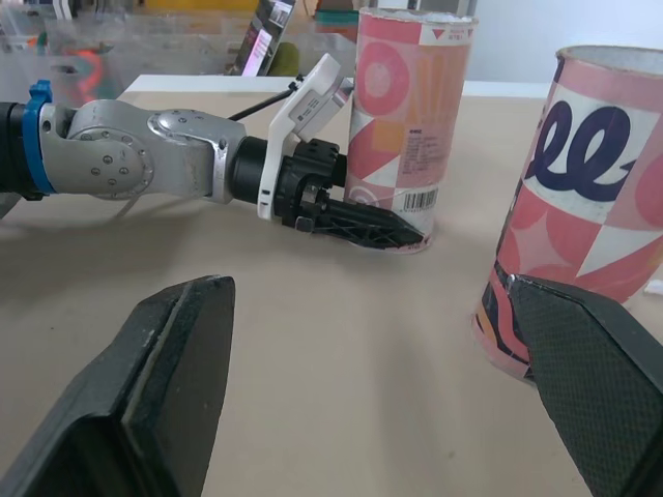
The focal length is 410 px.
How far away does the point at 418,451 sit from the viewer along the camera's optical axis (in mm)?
180

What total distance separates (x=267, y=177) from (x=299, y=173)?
0.073ft

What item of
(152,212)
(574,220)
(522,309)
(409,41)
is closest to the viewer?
(522,309)

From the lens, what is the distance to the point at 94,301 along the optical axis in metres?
0.25

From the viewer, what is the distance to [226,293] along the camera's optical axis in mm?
93

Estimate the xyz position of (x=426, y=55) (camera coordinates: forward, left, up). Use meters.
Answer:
(0.225, -0.052, 0.108)

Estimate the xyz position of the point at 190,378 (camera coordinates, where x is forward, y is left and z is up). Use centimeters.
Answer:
(6.7, 2.3, -2.1)

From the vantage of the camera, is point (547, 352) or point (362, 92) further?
point (362, 92)

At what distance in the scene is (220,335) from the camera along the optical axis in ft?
0.29

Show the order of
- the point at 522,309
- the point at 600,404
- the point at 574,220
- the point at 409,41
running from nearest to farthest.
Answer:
the point at 600,404, the point at 522,309, the point at 574,220, the point at 409,41

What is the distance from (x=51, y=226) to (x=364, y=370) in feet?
0.86

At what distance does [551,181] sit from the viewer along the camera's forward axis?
0.539ft

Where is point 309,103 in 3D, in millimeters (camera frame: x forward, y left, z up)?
(261, 15, 94)

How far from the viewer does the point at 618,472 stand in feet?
0.21

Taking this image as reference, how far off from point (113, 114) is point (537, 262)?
0.28 meters

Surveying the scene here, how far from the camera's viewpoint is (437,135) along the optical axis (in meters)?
0.26

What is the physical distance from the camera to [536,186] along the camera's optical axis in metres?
0.17

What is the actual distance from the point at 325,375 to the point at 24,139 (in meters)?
0.24

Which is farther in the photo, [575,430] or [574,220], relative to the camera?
[574,220]

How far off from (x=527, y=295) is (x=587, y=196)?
0.09 metres

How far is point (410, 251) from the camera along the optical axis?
0.991 ft
